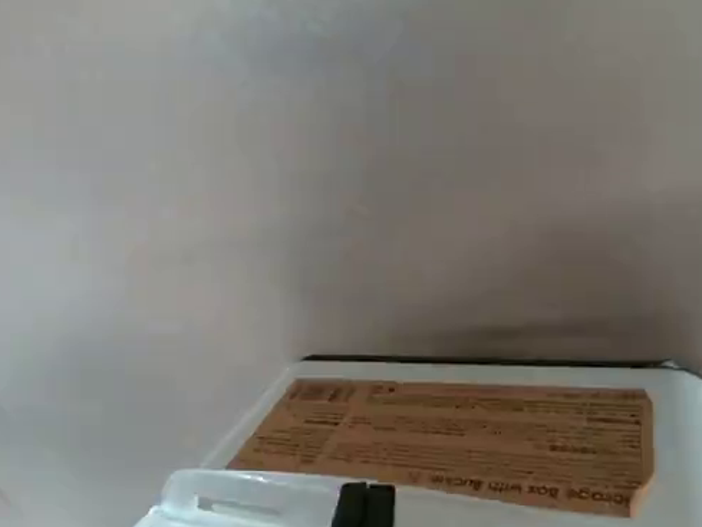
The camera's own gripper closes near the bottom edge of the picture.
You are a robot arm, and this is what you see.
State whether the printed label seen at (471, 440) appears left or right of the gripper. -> Right
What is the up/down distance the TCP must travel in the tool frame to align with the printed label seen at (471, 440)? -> 0.4 cm up
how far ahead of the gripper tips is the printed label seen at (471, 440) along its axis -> 4.4 cm
